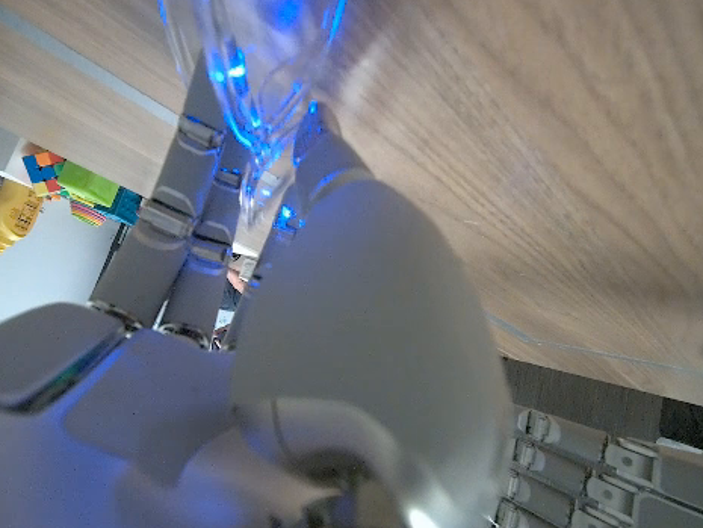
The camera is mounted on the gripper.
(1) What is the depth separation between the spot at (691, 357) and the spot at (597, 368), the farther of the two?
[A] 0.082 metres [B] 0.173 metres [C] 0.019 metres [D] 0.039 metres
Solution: [B]
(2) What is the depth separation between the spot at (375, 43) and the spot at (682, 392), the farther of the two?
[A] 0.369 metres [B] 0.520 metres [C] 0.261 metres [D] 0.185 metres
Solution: [A]
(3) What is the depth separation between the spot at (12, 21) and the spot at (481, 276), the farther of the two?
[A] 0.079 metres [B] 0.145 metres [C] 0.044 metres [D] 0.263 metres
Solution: [B]
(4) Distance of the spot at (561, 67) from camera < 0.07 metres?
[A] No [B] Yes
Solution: [A]
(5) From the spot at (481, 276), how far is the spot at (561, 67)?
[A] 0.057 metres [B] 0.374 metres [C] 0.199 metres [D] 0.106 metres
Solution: [C]
